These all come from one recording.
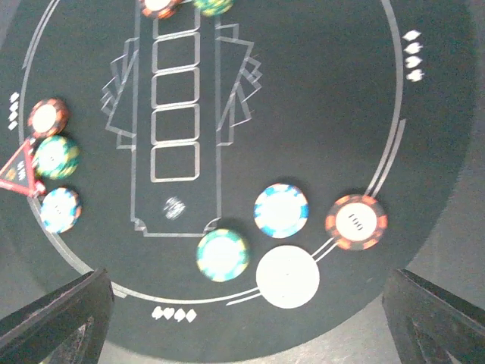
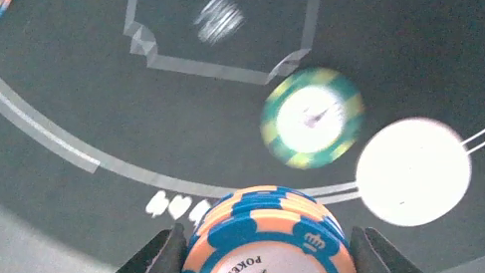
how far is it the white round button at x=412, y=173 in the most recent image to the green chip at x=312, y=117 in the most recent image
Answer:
It comes to 2.1 inches.
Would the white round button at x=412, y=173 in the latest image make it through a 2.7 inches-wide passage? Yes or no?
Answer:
yes
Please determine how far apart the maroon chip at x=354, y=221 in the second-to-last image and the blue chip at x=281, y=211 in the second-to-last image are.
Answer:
roughly 2.1 inches
